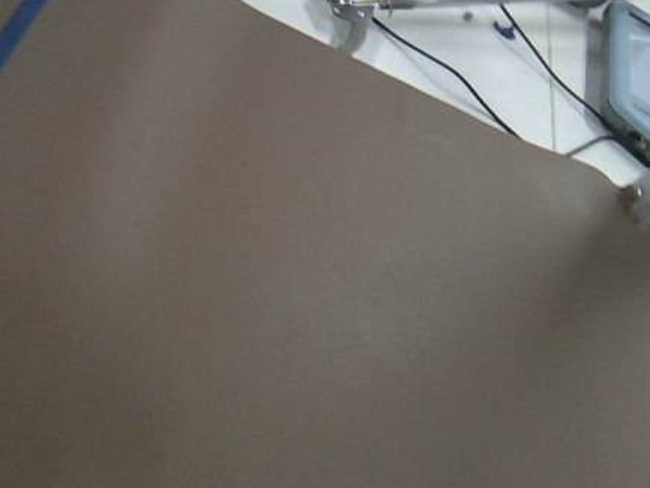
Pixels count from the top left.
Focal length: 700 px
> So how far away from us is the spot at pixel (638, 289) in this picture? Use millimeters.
Somewhere near 425 millimeters.
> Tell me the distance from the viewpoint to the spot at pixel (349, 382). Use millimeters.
About 301 millimeters from the camera.
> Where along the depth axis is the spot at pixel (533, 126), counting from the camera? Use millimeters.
About 658 millimeters from the camera.
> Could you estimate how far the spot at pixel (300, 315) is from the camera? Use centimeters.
The spot at pixel (300, 315) sits about 30.8 centimeters away.
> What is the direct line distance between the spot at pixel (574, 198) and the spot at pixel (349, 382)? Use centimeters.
Looks like 21.9 centimeters.
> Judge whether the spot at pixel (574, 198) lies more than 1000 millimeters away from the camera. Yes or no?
no
